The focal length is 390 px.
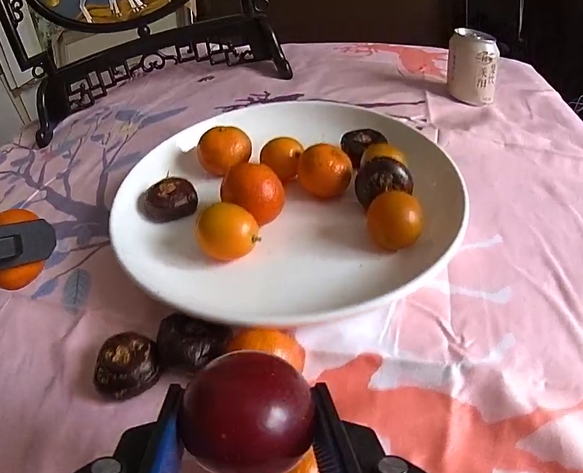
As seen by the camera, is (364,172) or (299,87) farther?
(299,87)

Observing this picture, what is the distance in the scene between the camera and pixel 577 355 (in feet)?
0.598

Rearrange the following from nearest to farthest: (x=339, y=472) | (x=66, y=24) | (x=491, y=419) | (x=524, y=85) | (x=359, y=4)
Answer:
(x=339, y=472) → (x=491, y=419) → (x=66, y=24) → (x=524, y=85) → (x=359, y=4)

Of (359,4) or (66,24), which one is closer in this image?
(66,24)

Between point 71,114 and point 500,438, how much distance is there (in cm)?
68.3

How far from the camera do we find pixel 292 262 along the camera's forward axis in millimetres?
250

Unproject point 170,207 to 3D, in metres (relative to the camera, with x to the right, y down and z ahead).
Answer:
(-0.089, -0.023, 0.279)

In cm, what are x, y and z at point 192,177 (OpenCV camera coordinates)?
(-8.5, -5.4, 33.0)

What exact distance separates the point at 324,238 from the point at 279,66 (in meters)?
0.364

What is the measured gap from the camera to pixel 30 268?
0.141 meters

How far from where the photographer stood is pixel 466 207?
0.776ft

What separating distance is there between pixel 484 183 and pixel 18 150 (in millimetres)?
627

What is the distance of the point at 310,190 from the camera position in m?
0.285

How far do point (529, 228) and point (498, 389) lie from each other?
146mm

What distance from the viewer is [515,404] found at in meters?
0.163

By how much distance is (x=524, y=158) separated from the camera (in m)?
0.327

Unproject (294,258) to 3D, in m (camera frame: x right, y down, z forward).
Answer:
(0.002, 0.014, 0.253)

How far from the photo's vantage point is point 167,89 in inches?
21.69

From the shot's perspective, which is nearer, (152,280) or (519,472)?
(519,472)

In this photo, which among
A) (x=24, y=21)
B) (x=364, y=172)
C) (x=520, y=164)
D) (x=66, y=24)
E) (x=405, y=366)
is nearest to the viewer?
(x=405, y=366)

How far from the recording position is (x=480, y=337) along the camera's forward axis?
20.2cm

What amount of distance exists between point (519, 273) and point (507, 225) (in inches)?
1.90

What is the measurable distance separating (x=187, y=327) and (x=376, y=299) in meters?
0.102
